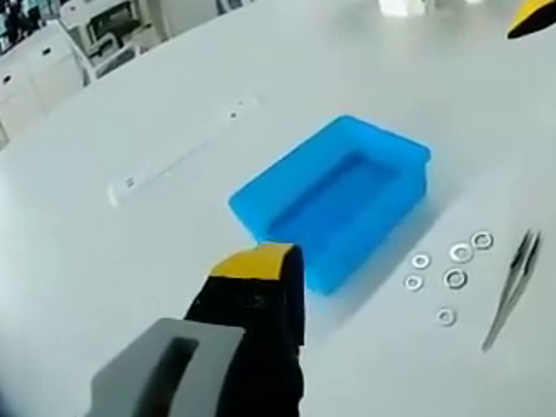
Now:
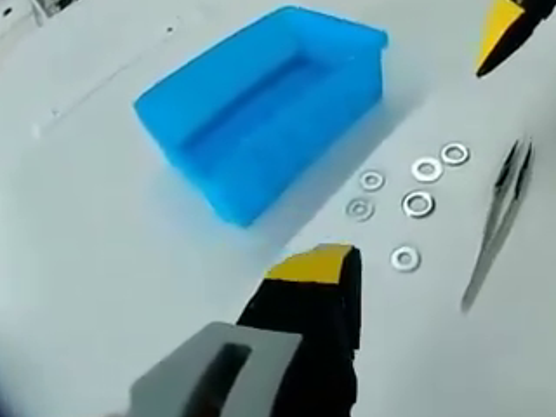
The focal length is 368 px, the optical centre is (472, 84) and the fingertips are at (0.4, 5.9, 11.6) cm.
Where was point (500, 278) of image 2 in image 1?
[513, 329]
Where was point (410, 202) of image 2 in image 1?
[449, 277]
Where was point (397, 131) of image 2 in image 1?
[438, 223]
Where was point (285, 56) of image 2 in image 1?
[344, 154]
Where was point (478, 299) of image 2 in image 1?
[495, 344]
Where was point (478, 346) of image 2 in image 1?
[496, 380]
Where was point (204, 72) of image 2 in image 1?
[282, 175]
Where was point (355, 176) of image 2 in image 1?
[408, 258]
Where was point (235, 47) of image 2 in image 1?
[305, 153]
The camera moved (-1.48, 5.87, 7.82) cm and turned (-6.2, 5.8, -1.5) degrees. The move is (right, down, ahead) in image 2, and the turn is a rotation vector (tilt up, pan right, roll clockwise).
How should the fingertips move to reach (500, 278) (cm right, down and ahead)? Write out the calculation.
Same point in image 1: (513, 329)
Lens distortion: too large to triangulate
Depth ≈ 16.8 cm
Right of the camera ≈ 1.4 cm
Down from the camera ≈ 9.9 cm
Offset = (right, down, depth) − fingertips = (1.4, 9.9, 16.8) − (0.4, 5.9, 11.6) = (1.0, 4.0, 5.2) cm
Between the fingers? no
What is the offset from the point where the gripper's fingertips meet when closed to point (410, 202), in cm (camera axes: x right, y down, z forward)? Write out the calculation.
Same point in image 1: (449, 277)
Lens distortion: too large to triangulate
Depth ≈ 20.4 cm
Right of the camera ≈ -3.6 cm
Down from the camera ≈ 6.9 cm
Offset = (right, down, depth) − fingertips = (-3.6, 6.9, 20.4) − (0.4, 5.9, 11.6) = (-4.0, 1.0, 8.8) cm
Between the fingers? no
